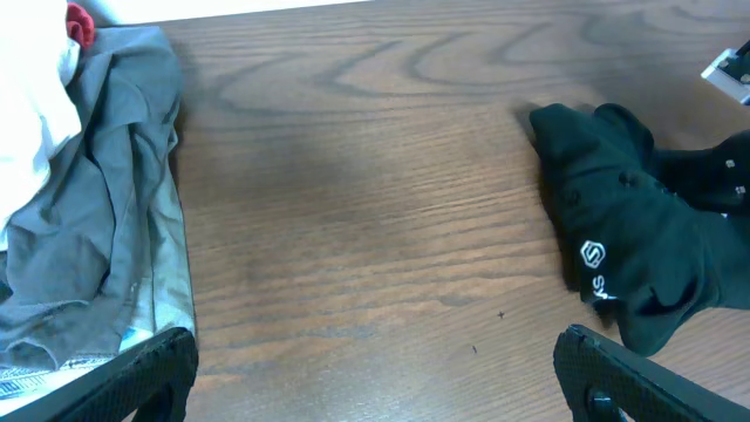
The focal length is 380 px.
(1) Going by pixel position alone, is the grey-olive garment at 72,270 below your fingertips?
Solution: No.
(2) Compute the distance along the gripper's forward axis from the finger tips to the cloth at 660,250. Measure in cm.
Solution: Around 17.3cm forward.
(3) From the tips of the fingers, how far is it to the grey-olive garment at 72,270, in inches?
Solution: It's 8.0in.
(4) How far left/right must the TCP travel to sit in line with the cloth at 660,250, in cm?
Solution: For the cloth at 660,250: 21.4cm to the right.
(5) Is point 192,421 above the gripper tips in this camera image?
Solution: No.
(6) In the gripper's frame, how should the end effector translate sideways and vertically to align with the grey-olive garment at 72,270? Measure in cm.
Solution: It's 17.0cm to the left and 4.9cm down.
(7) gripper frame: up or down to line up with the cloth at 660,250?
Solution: Move down.
